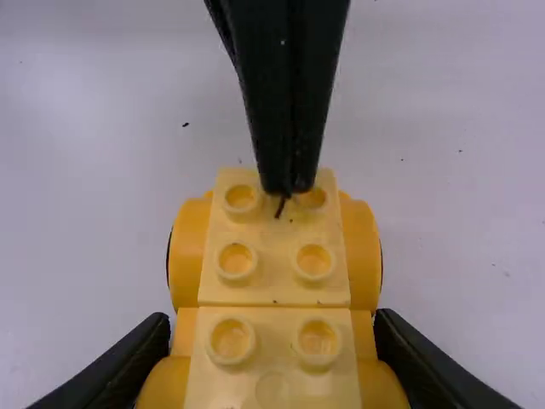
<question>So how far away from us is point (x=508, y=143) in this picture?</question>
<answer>15.3 centimetres from the camera.</answer>
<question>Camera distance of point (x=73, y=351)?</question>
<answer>10.2 centimetres from the camera.</answer>
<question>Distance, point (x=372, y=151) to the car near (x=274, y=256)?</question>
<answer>I get 9.8 centimetres.</answer>
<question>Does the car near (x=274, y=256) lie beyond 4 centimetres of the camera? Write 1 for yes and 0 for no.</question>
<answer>1</answer>
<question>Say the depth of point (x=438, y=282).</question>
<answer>Somewhere near 11.4 centimetres.</answer>
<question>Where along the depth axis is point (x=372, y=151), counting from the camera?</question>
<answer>Roughly 15.1 centimetres.</answer>
